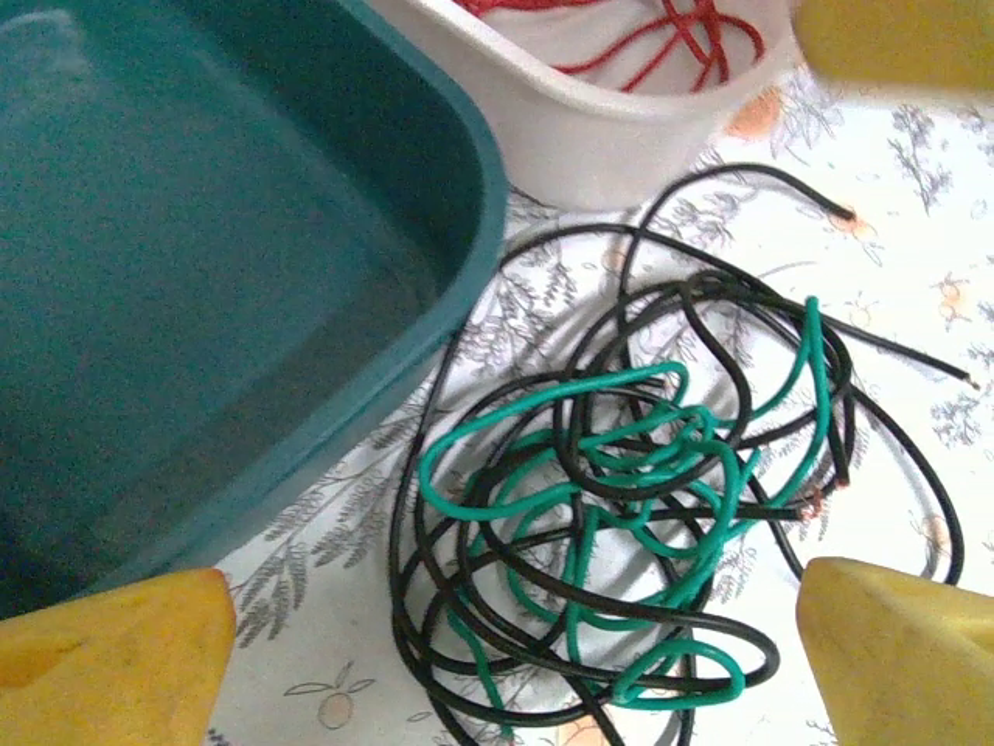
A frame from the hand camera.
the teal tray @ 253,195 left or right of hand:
left
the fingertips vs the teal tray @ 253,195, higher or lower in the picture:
lower
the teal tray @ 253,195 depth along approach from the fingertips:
0.137 meters
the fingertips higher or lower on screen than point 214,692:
higher
